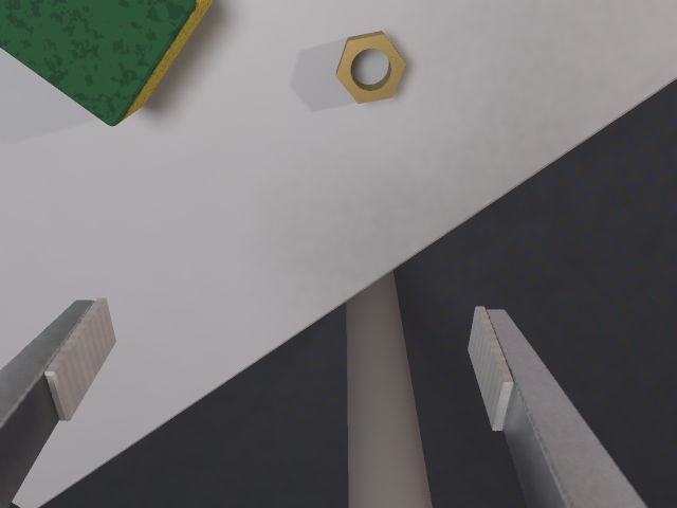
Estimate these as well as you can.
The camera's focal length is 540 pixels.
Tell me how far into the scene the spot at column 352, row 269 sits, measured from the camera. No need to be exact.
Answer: 285 mm.
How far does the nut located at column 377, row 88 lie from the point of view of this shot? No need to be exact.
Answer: 230 mm.
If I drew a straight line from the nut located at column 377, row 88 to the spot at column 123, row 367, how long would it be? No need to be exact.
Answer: 217 mm.
